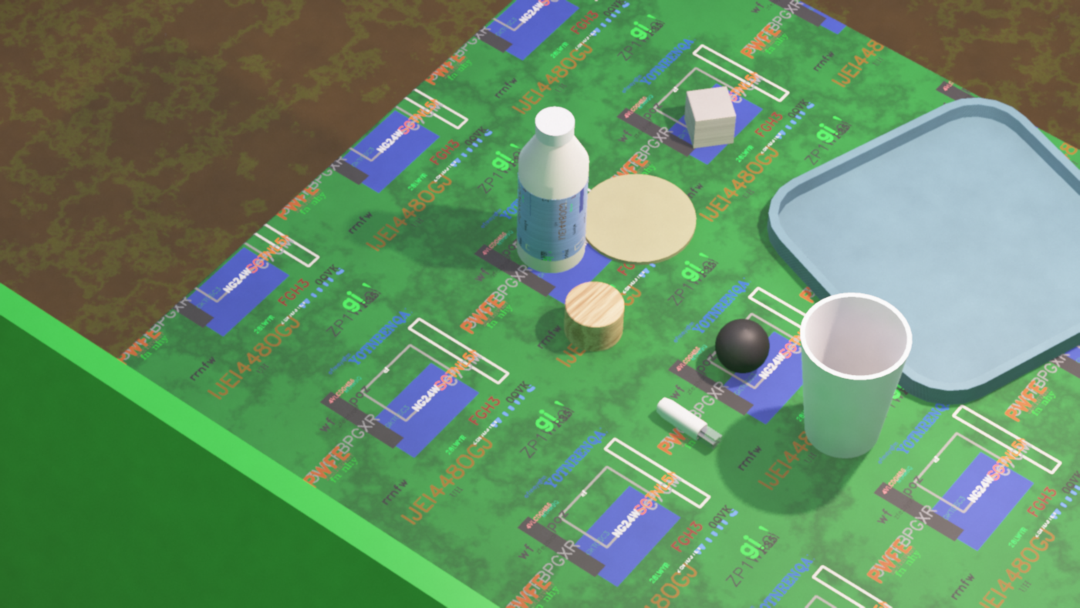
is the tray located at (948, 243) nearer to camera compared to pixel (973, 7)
yes
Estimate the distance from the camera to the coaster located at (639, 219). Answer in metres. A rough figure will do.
about 2.6 meters
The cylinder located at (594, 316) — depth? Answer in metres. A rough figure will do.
about 2.5 meters
